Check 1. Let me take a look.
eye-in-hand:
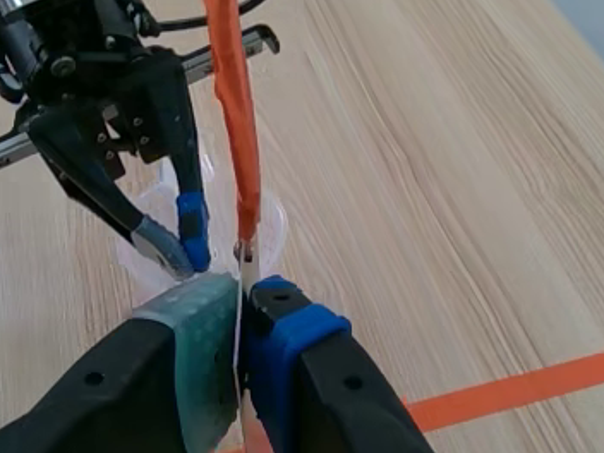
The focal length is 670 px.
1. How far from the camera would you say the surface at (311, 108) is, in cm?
The picture puts the surface at (311, 108) at a depth of 57.9 cm.
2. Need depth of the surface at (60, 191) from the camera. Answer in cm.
Measured from the camera, the surface at (60, 191) is 51.7 cm away.
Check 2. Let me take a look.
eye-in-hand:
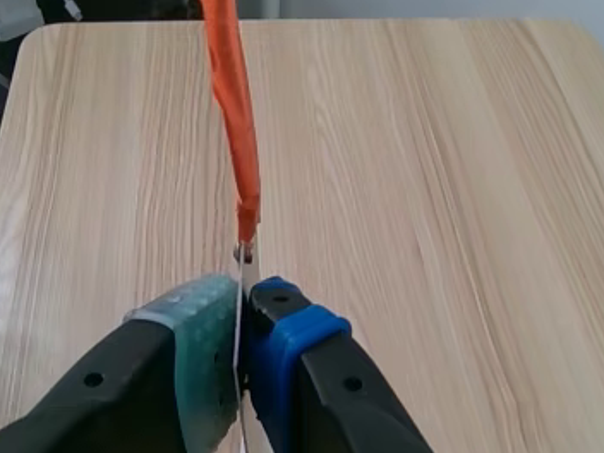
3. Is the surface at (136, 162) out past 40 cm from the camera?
Yes
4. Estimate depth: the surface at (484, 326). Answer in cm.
Looking through the camera, the surface at (484, 326) is about 49.0 cm away.
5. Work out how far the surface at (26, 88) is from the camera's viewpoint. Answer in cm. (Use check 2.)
The depth at the surface at (26, 88) is 65.1 cm.
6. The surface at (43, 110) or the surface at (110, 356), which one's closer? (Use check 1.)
From the camera's viewpoint, the closer of the surface at (110, 356) and the surface at (43, 110) is the surface at (110, 356).
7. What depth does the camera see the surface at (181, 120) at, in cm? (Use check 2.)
The camera's distance to the surface at (181, 120) comes out to 62.6 cm.
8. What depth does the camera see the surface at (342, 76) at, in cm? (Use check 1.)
The camera sees the surface at (342, 76) at a depth of 60.6 cm.
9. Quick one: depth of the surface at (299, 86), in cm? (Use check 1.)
From where the picture was taken, the surface at (299, 86) is about 59.7 cm away.
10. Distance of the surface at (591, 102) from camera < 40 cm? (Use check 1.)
No
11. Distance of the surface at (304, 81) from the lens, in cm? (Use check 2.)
The estimated depth of the surface at (304, 81) from the camera is 67.3 cm.
